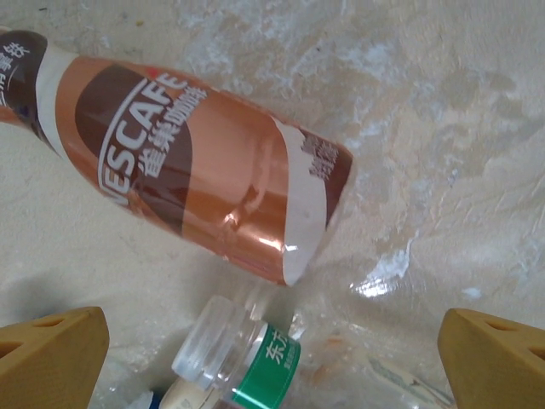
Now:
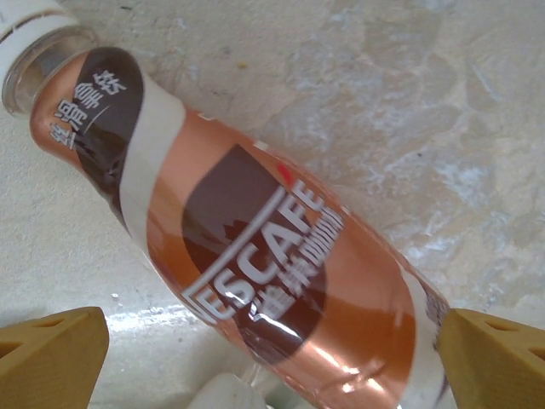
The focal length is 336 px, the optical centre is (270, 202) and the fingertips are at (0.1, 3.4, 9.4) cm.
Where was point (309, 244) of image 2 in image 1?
[172, 112]
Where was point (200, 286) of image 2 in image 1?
[101, 169]
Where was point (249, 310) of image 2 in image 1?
[138, 175]
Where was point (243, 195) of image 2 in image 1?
[115, 91]
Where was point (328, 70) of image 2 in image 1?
[208, 2]
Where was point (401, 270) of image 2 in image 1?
[276, 123]
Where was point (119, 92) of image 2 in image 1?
[24, 54]
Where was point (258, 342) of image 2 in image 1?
[159, 204]
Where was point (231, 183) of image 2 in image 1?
[106, 86]
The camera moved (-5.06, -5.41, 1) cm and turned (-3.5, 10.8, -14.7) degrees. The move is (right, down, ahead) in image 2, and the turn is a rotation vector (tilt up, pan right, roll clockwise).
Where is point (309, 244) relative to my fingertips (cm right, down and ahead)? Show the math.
Match in image 1: (172, 112)
Lens distortion: small
Without the rotation = (172, 112) rotated by (3.5, -10.8, 14.7) degrees = (128, 50)
Parallax in y = 50 − 244 = -194 px
Pixels from centre = 50 − 202 = -152 px
Depth = (focal length × move down − pixels from centre × move ahead) ÷ parallax = (336 × (-5.41) − (-152) × 1) ÷ (-194) = (-1817.76 − (-152)) ÷ (-194) = -1665.76 ÷ (-194) = 8.6 cm
Right of the camera = (x − centre x) × depth ÷ focal length = (309 − 270) × 8.6 ÷ 336 = 1.0 cm
Down from the camera = (y − centre y) × depth ÷ focal length = (244 − 202) × 8.6 ÷ 336 = 1.1 cm
Offset = (right, down, depth) − fingertips = (1.0, 1.1, 8.6) − (0.1, 3.4, 9.4) = (0.9, -2.3, -0.8) cm
Is that point where the fingertips would close? no
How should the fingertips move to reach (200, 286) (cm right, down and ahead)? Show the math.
Match in image 1: (101, 169)
Lens distortion: small
Without the rotation = (101, 169) rotated by (3.5, -10.8, 14.7) degrees = (30, 86)
Parallax in y = 86 − 286 = -200 px
Pixels from centre = 86 − 202 = -116 px
Depth = (focal length × move down − pixels from centre × move ahead) ÷ parallax = (336 × (-5.41) − (-116) × 1) ÷ (-200) = (-1817.76 − (-116)) ÷ (-200) = -1701.76 ÷ (-200) = 8.5 cm
Right of the camera = (x − centre x) × depth ÷ focal length = (200 − 270) × 8.5 ÷ 336 = -1.8 cm
Down from the camera = (y − centre y) × depth ÷ focal length = (286 − 202) × 8.5 ÷ 336 = 2.1 cm
Offset = (right, down, depth) − fingertips = (-1.8, 2.1, 8.5) − (0.1, 3.4, 9.4) = (-1.9, -1.3, -0.9) cm
Is that point where the fingertips would close? maybe
